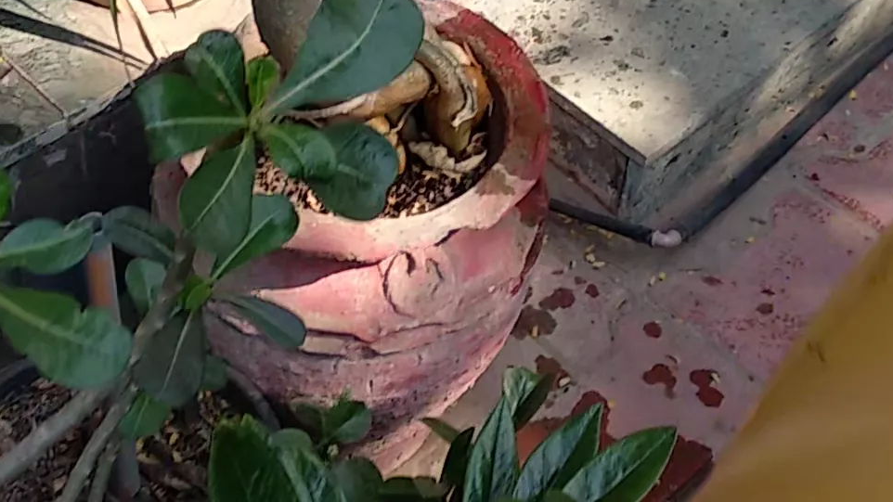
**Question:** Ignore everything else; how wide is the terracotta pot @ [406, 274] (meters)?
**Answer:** It measures about 0.31 m.

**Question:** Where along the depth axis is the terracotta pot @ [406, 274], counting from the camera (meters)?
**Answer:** Roughly 1.93 m from the viewpoint.

